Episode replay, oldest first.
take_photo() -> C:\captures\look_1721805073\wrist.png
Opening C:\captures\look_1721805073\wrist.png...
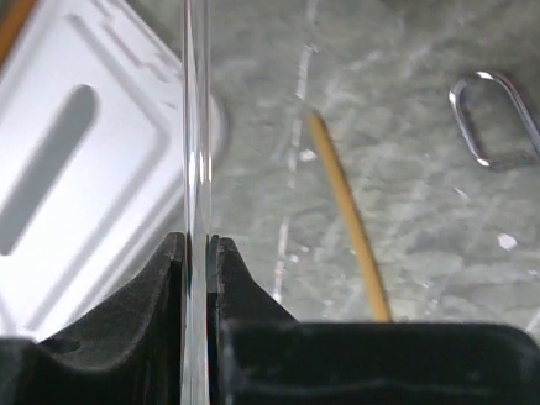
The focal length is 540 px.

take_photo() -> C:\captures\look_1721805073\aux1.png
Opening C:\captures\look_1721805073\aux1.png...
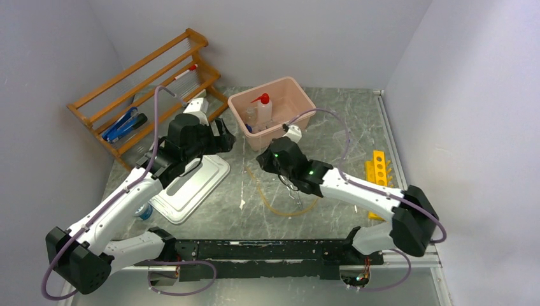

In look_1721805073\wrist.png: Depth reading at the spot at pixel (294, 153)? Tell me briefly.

31.7 cm from the camera.

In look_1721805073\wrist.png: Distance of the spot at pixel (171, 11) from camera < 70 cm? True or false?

true

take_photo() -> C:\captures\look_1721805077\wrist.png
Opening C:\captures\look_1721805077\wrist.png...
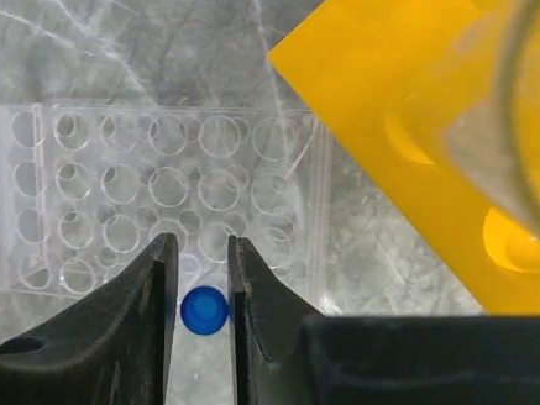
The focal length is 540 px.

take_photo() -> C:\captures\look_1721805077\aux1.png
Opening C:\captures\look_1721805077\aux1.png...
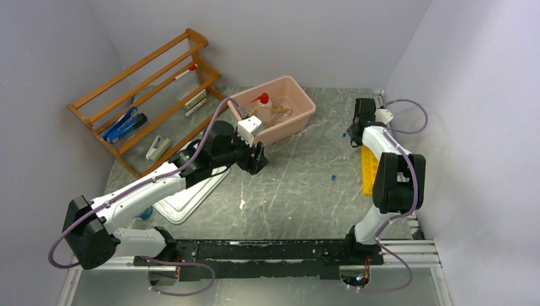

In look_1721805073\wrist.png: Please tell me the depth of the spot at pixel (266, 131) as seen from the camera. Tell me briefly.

Its depth is about 32.6 cm.

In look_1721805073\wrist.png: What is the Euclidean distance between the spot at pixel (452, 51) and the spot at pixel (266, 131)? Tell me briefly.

Looks like 11.2 cm.

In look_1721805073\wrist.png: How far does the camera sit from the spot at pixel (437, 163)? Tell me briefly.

27.7 cm from the camera.

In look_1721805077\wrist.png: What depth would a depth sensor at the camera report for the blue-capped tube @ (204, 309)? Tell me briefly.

It's 13.7 cm away.

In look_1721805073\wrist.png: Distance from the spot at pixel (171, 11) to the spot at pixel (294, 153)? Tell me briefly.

roughly 14.2 cm

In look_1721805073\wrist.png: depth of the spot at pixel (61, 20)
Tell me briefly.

The depth is 40.3 cm.

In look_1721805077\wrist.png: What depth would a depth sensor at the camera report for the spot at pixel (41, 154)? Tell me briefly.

The depth is 23.0 cm.

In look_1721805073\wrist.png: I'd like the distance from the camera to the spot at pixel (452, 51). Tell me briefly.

Approximately 27.3 cm.

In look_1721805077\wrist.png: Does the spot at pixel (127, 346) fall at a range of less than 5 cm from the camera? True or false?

false

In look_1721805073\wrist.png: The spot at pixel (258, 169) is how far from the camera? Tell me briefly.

Depth: 32.9 cm.

